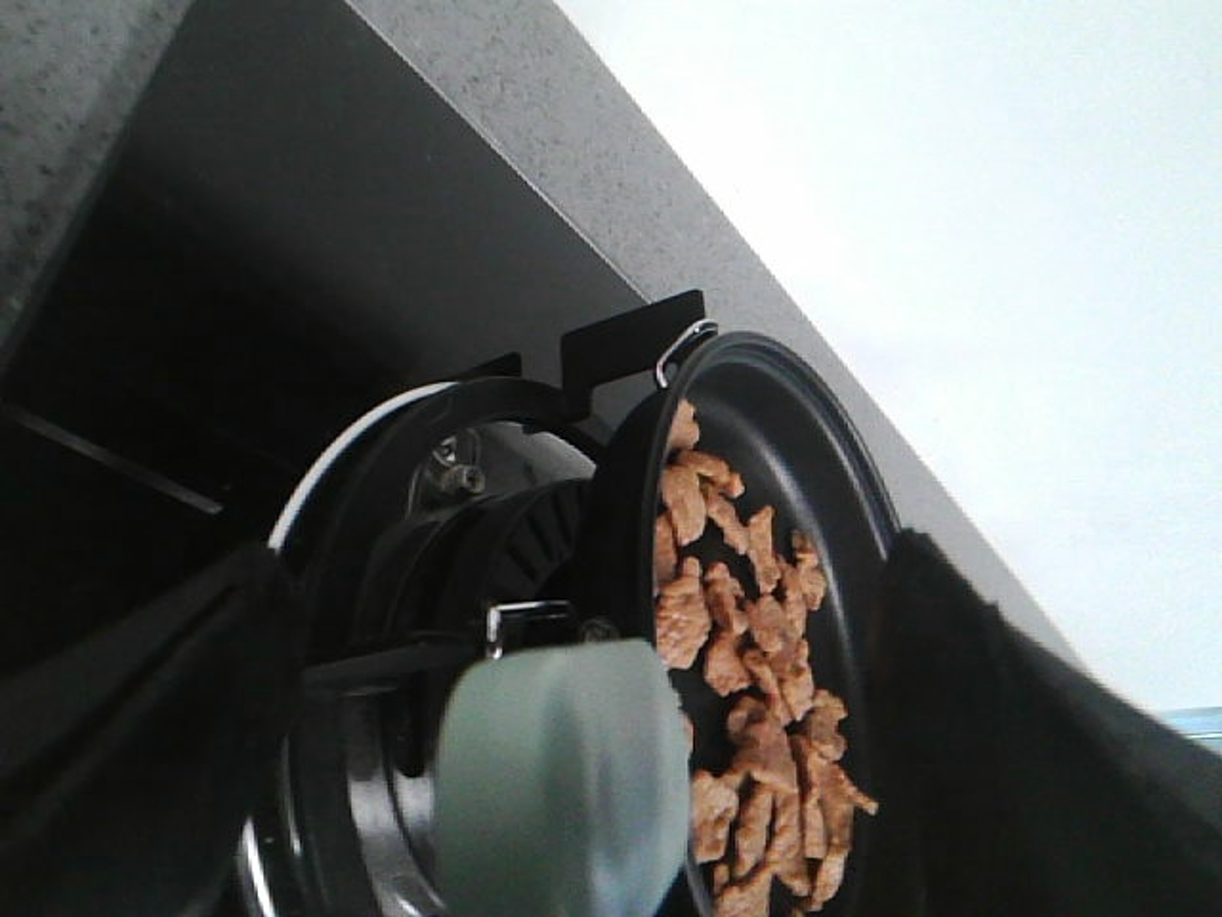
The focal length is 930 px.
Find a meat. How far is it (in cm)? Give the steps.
Pixel: (680, 619)
Opposite edges: (682, 564), (682, 667)
Apparent span = 667 - 564 = 103 px
Physical span ≈ 2.4 cm
Depth = focal length × physical span / apparent span = 930 × 2.4 / 103 = 21.7 cm
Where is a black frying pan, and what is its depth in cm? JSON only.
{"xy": [770, 415], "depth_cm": 27.0}
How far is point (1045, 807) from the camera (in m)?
0.076
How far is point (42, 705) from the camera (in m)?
0.072
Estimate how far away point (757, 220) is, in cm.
47.3
